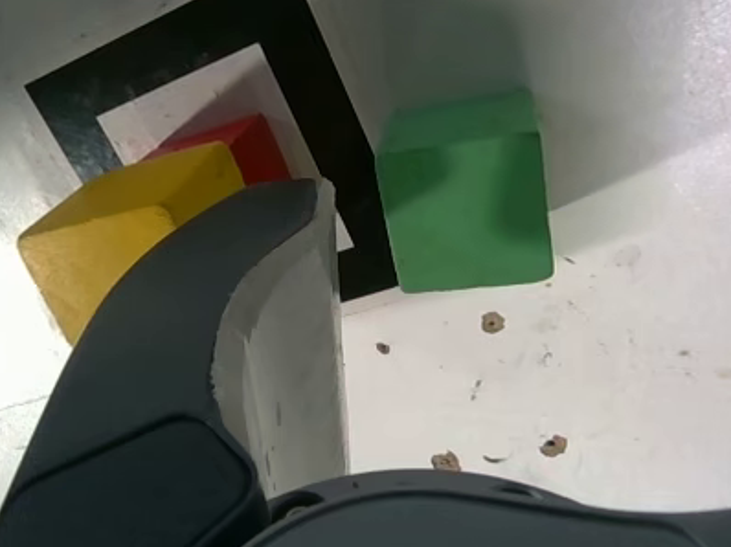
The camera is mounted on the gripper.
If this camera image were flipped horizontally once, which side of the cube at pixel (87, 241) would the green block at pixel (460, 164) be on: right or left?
left
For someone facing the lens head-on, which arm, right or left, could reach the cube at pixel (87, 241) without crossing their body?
right
